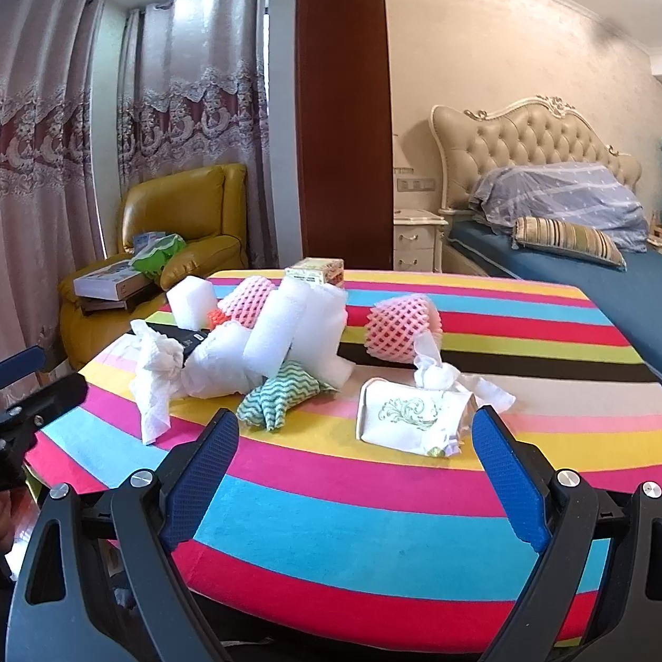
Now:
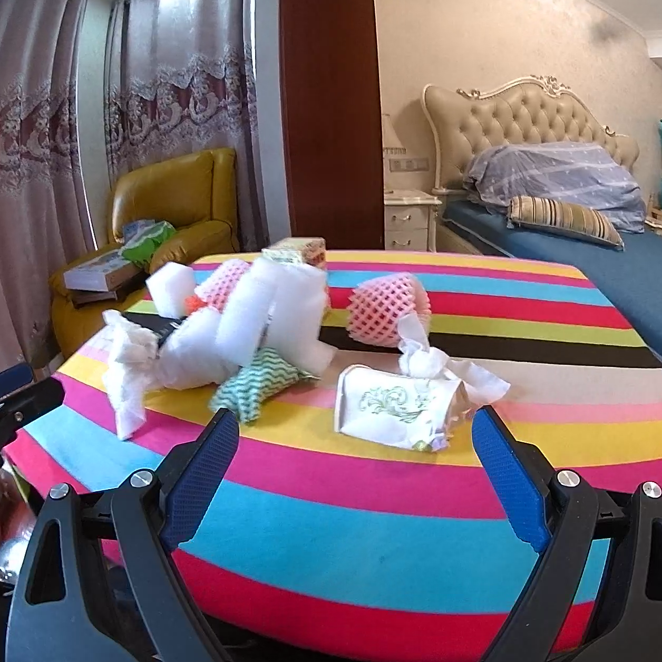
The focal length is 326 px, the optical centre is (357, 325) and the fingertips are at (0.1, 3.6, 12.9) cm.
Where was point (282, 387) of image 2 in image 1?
[305, 397]
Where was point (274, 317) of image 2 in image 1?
[300, 333]
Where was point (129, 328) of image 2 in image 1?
[156, 338]
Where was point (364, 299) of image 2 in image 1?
[382, 318]
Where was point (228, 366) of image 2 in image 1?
[252, 377]
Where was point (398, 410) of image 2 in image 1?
[415, 419]
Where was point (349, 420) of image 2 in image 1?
[369, 429]
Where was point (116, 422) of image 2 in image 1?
[141, 427]
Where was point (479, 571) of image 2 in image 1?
[490, 566]
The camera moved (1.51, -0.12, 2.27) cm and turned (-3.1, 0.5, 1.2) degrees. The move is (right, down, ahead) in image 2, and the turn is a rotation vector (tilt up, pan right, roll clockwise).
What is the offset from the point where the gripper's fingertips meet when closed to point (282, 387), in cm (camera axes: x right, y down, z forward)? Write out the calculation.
Same point in image 1: (305, 397)
Lens distortion: small
With the camera's turn undone = (305, 397) rotated by (3.1, -0.5, -1.2) degrees = (304, 380)
Shift in x = 304 − 282 = 22 px
Pixels from centre = 304 − 357 = -53 px
Depth = (focal length × move right − pixels from centre × move ahead) / shift = (326 × 1.51 − (-53) × 2.27) / 22 = (492.26 − (-120.31)) / 22 = 612.57 / 22 = 27.8 cm
Right of the camera ≈ -6.6 cm
Down from the camera ≈ 5.4 cm
Offset = (right, down, depth) − fingertips = (-6.6, 5.4, 27.8) − (0.1, 3.6, 12.9) = (-6.7, 1.8, 14.9) cm
Between the fingers? no
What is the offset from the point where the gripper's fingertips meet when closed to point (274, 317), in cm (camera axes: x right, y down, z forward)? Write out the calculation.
Same point in image 1: (300, 333)
Lens distortion: small
With the camera's turn undone = (300, 333) rotated by (3.1, -0.5, -1.2) degrees = (297, 317)
Shift in x = 297 − 274 = 23 px
Pixels from centre = 297 − 357 = -60 px
Depth = (focal length × move right − pixels from centre × move ahead) / shift = (326 × 1.51 − (-60) × 2.27) / 23 = (492.26 − (-136.2)) / 23 = 628.46 / 23 = 27.3 cm
Right of the camera ≈ -7.1 cm
Down from the camera ≈ -0.7 cm
Offset = (right, down, depth) − fingertips = (-7.1, -0.7, 27.3) − (0.1, 3.6, 12.9) = (-7.2, -4.3, 14.4) cm
Between the fingers? no
